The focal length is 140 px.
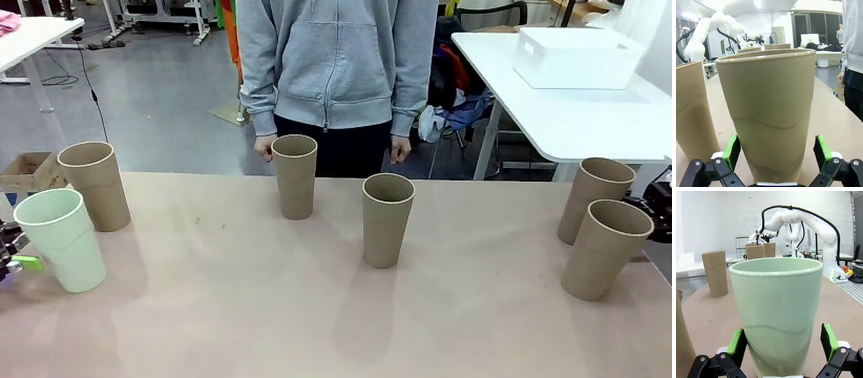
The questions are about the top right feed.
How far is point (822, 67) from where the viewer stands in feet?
16.306

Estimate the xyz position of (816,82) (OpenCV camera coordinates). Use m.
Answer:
(0.195, -0.049, 0.566)

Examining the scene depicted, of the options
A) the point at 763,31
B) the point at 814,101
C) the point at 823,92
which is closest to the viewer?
the point at 814,101

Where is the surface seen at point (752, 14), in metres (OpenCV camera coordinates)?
(-0.712, -3.491, 5.488)

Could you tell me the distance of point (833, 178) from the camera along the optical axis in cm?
6.8

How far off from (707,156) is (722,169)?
152 millimetres

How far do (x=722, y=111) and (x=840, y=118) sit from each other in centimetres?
32.1

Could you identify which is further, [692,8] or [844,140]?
[692,8]

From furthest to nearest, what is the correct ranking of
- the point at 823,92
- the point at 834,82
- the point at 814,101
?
the point at 834,82
the point at 823,92
the point at 814,101

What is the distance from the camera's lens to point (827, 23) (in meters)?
5.633

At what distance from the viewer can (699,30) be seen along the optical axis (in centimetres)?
92.3

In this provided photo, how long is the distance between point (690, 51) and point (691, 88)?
906 millimetres

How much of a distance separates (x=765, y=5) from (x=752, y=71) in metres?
5.814

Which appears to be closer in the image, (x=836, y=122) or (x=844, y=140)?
(x=844, y=140)

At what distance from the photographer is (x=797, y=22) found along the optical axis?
5.708m

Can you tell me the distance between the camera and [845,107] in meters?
0.337

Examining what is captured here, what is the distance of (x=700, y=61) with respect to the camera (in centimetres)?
17.7

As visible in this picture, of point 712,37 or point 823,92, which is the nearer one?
point 823,92

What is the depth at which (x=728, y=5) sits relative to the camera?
4257mm

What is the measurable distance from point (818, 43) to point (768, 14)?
8.222 feet

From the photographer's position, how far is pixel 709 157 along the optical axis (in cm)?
20.3

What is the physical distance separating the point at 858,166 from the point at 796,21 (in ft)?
21.679

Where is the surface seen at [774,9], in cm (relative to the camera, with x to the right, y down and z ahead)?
(23.7, -364.3, 532.6)
